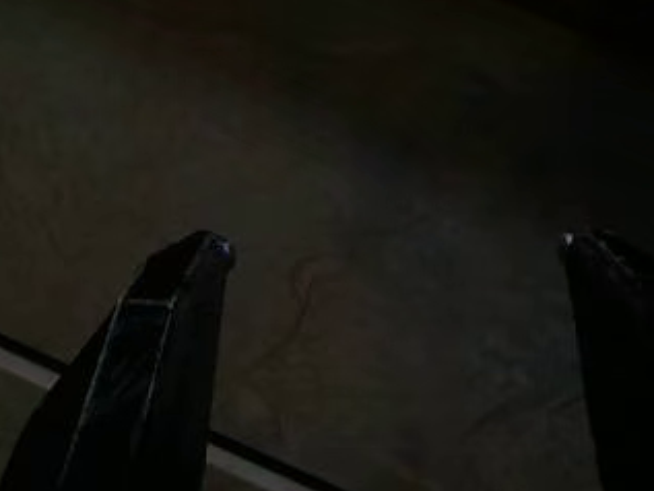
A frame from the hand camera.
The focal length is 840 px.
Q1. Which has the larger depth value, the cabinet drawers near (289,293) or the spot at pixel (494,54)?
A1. The cabinet drawers near (289,293) lies farther out.

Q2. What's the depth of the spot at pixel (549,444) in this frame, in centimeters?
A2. Close to 21.9 cm.

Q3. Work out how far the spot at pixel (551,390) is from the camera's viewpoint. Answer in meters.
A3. Estimated at 0.204 m.

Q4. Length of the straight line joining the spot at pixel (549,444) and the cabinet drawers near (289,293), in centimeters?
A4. Estimated: 7.7 cm.

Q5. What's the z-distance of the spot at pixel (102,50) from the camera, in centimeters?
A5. About 17.7 cm.

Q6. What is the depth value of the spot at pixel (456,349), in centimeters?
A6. That's 20.5 cm.

